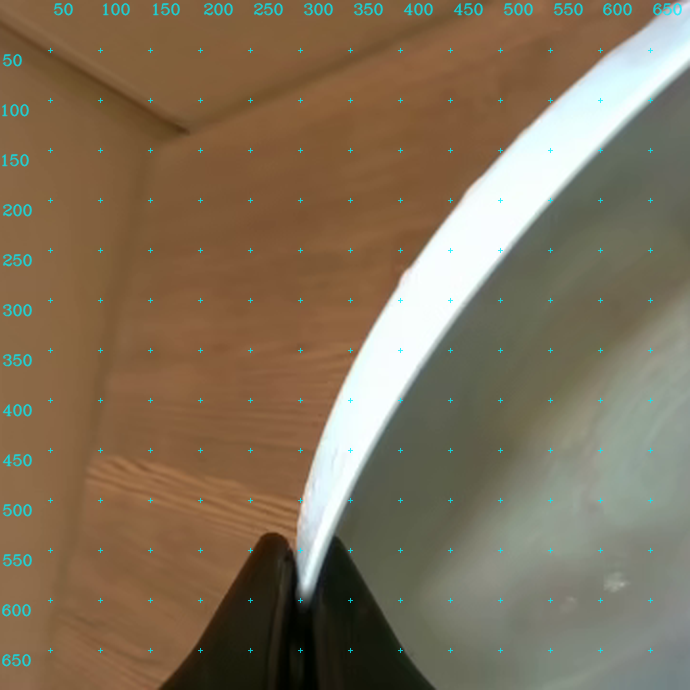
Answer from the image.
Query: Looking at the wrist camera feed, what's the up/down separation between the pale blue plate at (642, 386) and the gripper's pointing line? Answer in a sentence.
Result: From the hand camera's perspective, the pale blue plate at (642, 386) is offset from the gripper centerline by 0.9 cm up.
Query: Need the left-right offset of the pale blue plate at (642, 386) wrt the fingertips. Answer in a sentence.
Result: The arm's lateral step to align the jaws with the pale blue plate at (642, 386) is 7.1 cm right.
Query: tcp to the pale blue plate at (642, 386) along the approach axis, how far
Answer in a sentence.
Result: Along the tool axis, the pale blue plate at (642, 386) sits beyond the tool tip by 4.0 cm.
